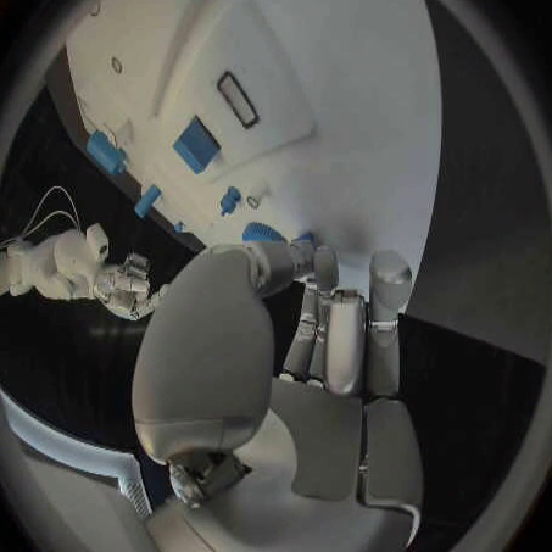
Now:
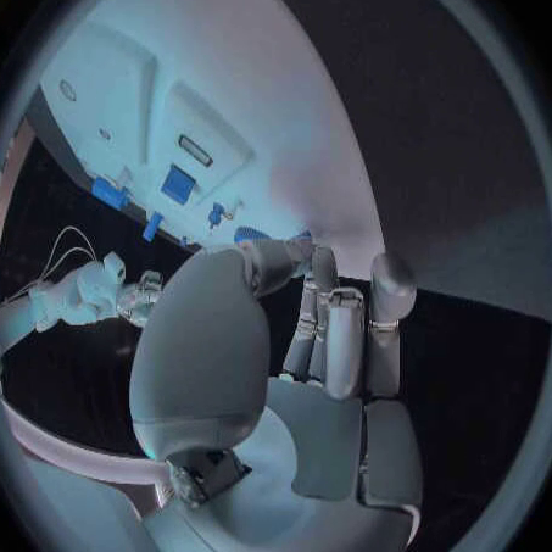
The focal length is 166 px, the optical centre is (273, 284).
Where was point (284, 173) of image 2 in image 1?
[344, 166]
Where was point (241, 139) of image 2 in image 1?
[307, 105]
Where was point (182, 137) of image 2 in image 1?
[226, 74]
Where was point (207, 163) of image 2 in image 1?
[249, 123]
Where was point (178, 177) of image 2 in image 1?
[199, 136]
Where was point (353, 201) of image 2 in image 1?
[409, 221]
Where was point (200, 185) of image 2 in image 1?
[224, 156]
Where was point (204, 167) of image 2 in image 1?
[241, 128]
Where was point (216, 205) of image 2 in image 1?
[232, 189]
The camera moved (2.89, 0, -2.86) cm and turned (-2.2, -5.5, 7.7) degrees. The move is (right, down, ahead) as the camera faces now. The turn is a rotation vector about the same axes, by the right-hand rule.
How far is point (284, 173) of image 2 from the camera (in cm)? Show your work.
In image 1: (344, 166)
Lens distortion: too large to triangulate
Depth by eye ≈ 9.5 cm
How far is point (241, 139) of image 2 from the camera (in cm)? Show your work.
In image 1: (307, 105)
Lens distortion: too large to triangulate
Depth by eye ≈ 7.9 cm
